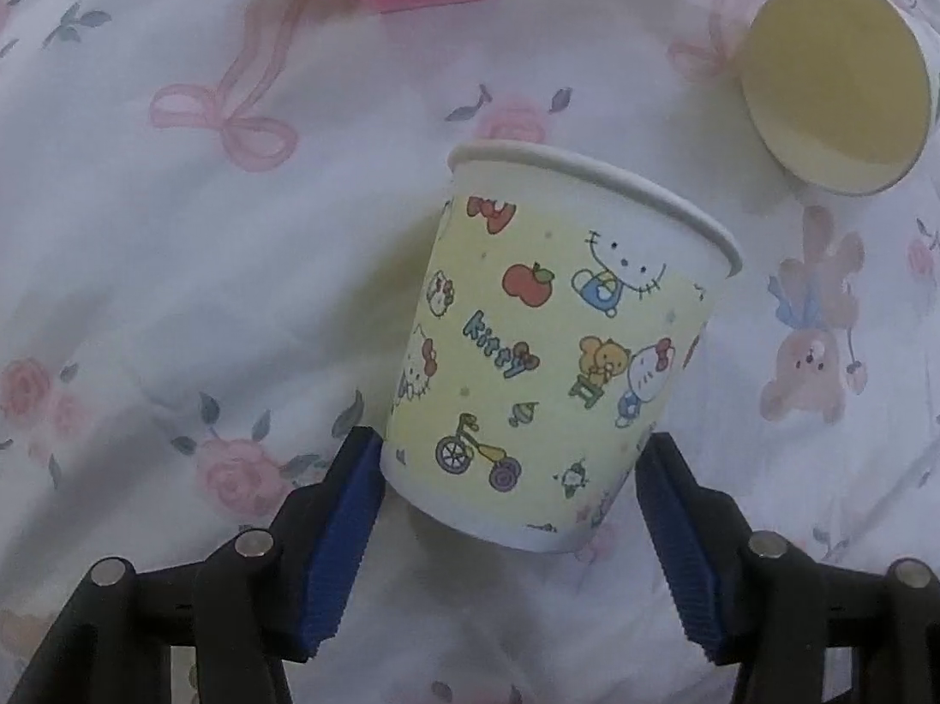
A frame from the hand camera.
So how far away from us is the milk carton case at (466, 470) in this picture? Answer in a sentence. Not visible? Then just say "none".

none

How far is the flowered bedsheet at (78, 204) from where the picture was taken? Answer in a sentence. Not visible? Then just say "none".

Along the camera's viewing axis, the flowered bedsheet at (78, 204) is 10.7 centimeters out.

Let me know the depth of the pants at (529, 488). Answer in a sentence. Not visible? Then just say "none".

none

